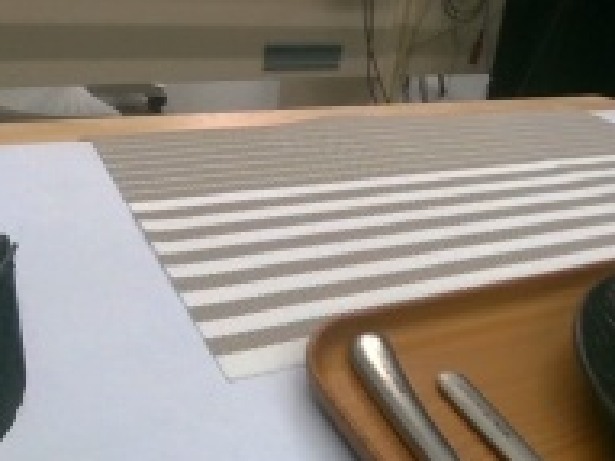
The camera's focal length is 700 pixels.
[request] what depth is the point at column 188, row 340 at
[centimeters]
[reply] That's 27.8 centimeters.
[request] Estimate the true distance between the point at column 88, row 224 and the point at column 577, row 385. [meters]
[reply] They're about 0.236 meters apart.
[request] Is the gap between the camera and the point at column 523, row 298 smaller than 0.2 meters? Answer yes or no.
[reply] no
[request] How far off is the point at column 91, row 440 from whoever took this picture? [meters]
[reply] It's 0.225 meters away.
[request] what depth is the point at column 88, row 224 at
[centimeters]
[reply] Around 34.8 centimeters.
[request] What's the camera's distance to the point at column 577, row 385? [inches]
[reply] I'd estimate 11.1 inches.
